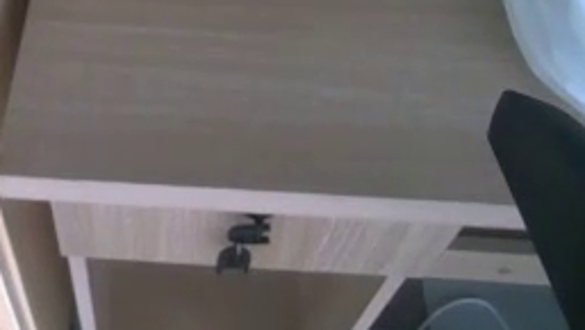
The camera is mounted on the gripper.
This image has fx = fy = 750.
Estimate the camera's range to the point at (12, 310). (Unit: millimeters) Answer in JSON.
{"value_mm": 720}
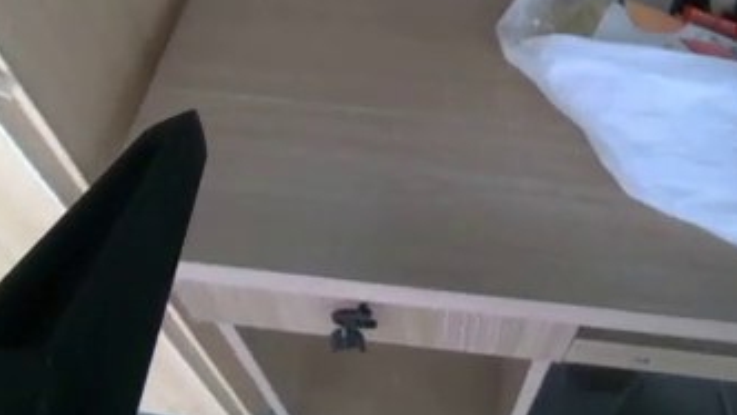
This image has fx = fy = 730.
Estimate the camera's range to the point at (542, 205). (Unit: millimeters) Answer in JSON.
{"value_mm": 460}
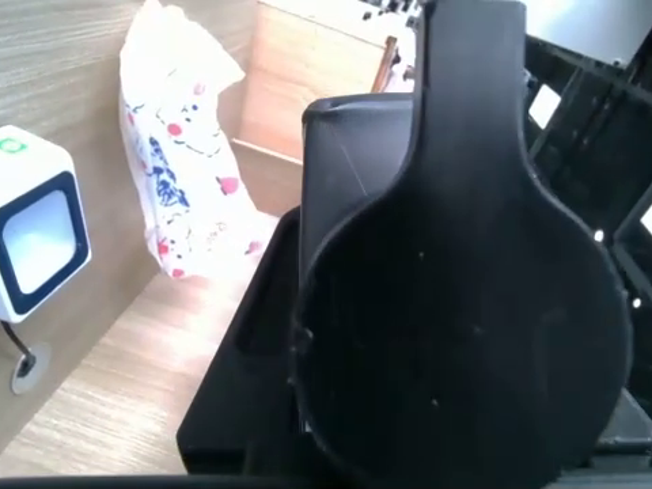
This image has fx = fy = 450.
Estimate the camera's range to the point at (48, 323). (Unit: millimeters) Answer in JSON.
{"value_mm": 482}
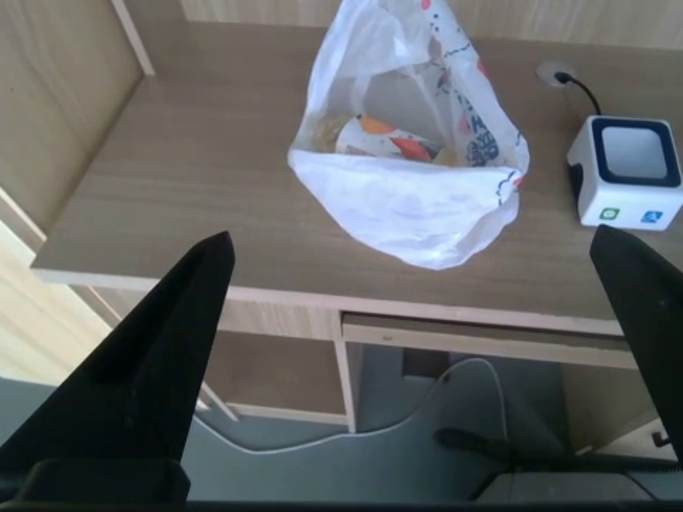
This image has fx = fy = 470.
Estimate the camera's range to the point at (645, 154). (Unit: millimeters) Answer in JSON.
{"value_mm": 477}
